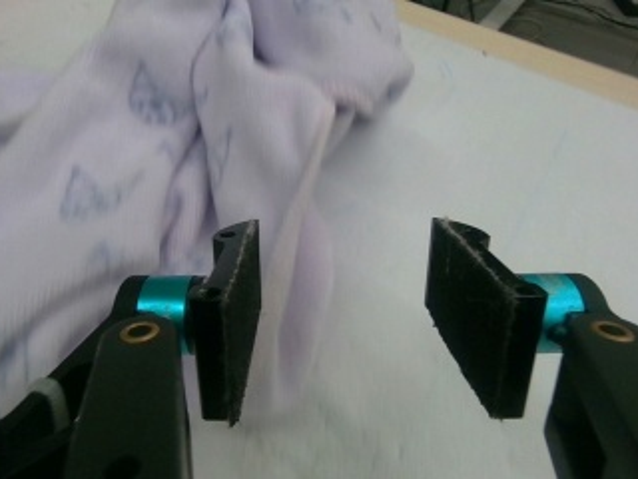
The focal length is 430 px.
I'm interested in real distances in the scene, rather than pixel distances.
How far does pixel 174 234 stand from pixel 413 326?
0.341 feet

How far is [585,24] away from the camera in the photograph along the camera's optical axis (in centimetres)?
164.8

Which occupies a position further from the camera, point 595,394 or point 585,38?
point 585,38

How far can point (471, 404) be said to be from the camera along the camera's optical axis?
0.165 m

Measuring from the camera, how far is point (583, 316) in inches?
2.87

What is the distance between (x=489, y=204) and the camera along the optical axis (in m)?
0.224

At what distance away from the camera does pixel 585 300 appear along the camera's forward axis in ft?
0.258

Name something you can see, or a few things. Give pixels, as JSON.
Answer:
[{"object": "garment", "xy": [298, 260]}]

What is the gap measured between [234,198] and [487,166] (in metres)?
0.147

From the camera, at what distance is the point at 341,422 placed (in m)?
0.158

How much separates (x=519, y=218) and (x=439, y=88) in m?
0.107

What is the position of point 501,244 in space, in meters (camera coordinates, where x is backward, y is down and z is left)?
(-0.209, 0.002, -0.086)

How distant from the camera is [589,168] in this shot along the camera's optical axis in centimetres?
24.3

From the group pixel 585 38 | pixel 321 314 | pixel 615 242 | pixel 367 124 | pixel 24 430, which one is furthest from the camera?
pixel 585 38

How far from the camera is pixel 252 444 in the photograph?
0.497ft

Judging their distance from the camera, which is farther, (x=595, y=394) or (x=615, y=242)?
(x=615, y=242)

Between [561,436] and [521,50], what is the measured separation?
1.140 feet

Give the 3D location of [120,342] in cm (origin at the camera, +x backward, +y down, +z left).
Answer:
(-6.1, 1.5, 2.9)
